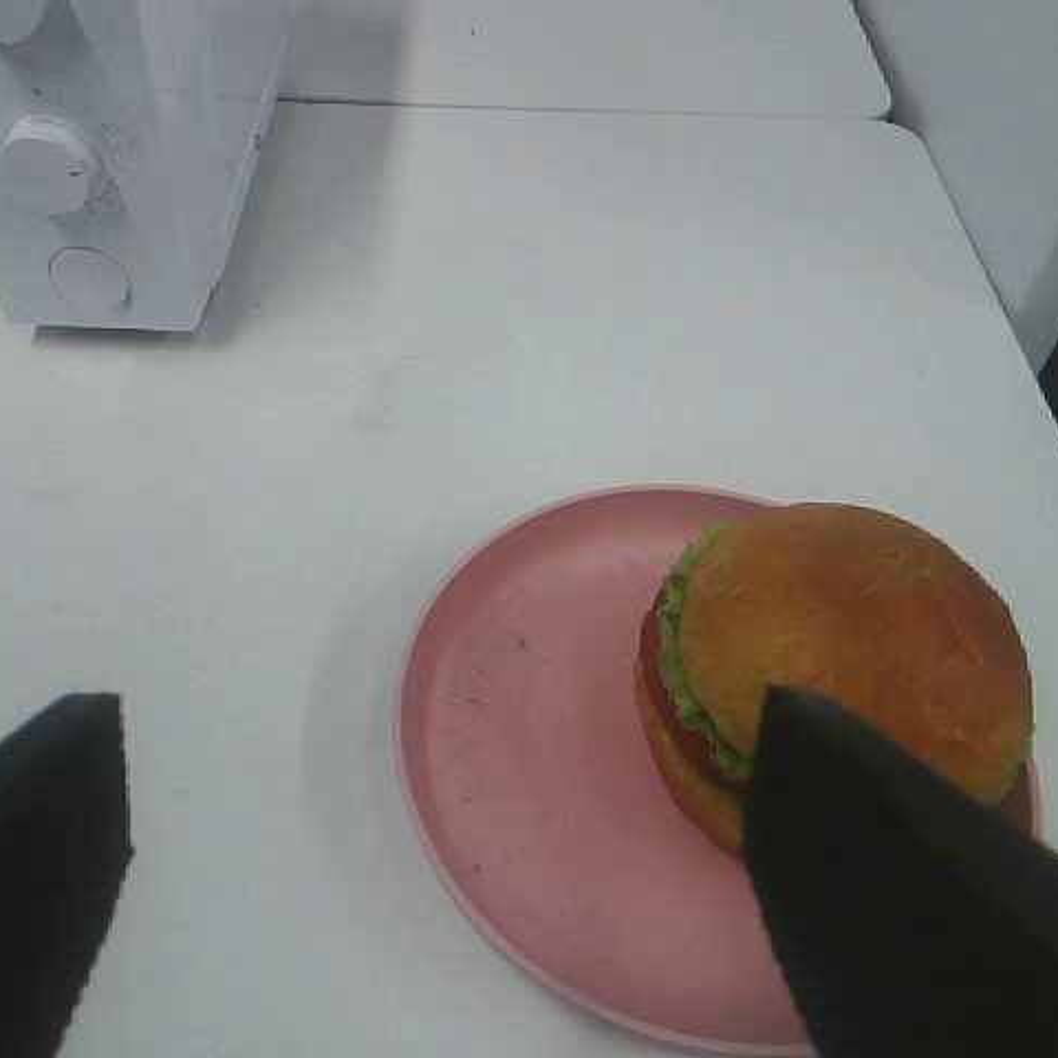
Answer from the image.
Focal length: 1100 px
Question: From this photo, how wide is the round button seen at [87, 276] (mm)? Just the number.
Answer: 36

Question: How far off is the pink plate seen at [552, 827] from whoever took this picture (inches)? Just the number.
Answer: 14.7

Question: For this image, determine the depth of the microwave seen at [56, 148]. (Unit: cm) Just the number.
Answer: 43.8

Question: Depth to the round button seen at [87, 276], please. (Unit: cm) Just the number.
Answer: 50.5

